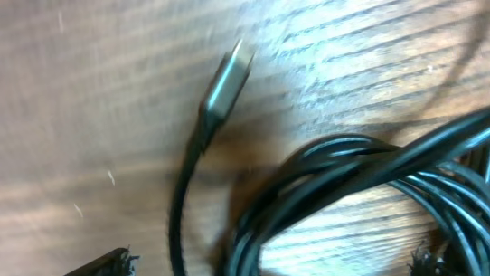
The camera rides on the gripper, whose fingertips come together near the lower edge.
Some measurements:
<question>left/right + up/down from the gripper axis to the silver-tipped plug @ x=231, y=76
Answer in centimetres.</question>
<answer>1.7 centimetres to the left, 5.2 centimetres up</answer>
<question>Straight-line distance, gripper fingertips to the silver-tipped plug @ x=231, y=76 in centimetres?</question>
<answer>7.2 centimetres</answer>
